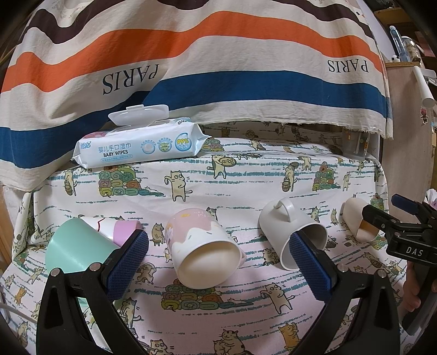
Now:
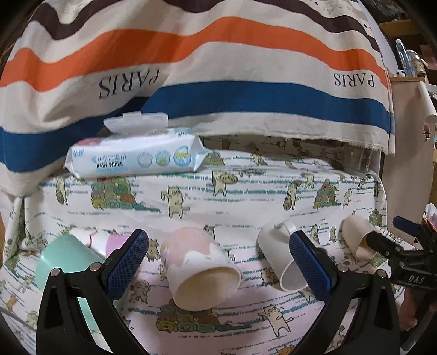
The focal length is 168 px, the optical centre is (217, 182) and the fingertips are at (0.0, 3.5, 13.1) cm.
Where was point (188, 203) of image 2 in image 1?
[190, 186]
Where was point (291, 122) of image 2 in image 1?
[286, 108]
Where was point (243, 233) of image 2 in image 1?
[245, 215]
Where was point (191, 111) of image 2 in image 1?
[190, 101]
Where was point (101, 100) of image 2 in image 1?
[104, 96]
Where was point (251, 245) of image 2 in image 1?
[252, 227]
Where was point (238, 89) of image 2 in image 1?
[234, 79]
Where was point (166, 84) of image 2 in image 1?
[165, 78]
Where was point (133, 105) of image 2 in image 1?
[135, 98]
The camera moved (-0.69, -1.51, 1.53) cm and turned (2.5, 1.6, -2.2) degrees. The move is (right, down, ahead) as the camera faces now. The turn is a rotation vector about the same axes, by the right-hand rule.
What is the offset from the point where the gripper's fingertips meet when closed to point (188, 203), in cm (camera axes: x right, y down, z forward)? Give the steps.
In image 1: (190, 186)
Lens distortion: small
Without the rotation = (190, 186) rotated by (-2.5, -1.6, 2.2) degrees = (185, 192)
Parallax in y = 192 − 203 = -11 px
Pixels from centre = 192 − 182 = 10 px
Depth = (focal length × move down − pixels from centre × move ahead) ÷ parallax = (168 × (-1.51) − 10 × 1.53) ÷ (-11) = (-253.68 − 15.3) ÷ (-11) = -268.98 ÷ (-11) = 24.5 cm
Right of the camera = (x − centre x) × depth ÷ focal length = (188 − 217) × 24.5 ÷ 168 = -4.2 cm
Down from the camera = (y − centre y) × depth ÷ focal length = (203 − 182) × 24.5 ÷ 168 = 3.1 cm
From the fingertips = (right, down, depth) − fingertips = (-4.2, 3.1, 24.5) − (0.0, 3.5, 13.1) = (-4.2, -0.4, 11.4) cm
Between the fingers? no
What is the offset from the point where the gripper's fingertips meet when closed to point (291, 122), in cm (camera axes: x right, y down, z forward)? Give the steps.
In image 1: (286, 108)
Lens distortion: too large to triangulate
Depth by eye ≈ 28.4 cm
Right of the camera ≈ 14.1 cm
Down from the camera ≈ -11.4 cm
From the fingertips = (right, down, depth) − fingertips = (14.1, -11.4, 28.4) − (0.0, 3.5, 13.1) = (14.1, -14.9, 15.3) cm
Between the fingers? no
